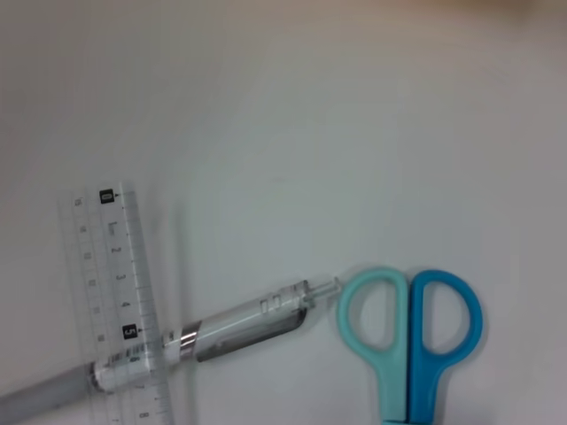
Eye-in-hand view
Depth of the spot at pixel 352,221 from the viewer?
21.1 centimeters
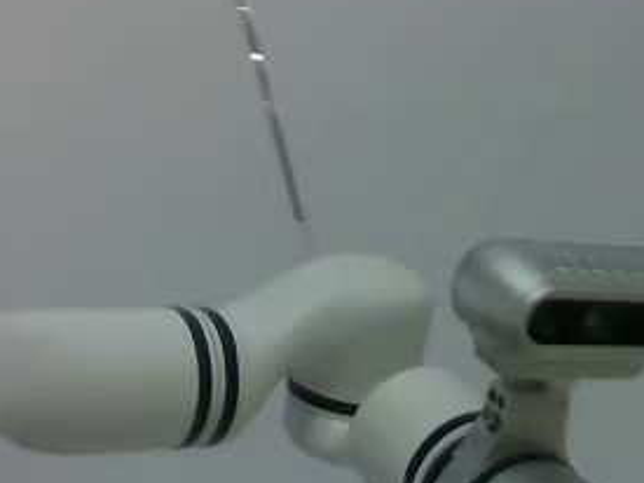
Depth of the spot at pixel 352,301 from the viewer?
63.3 centimeters
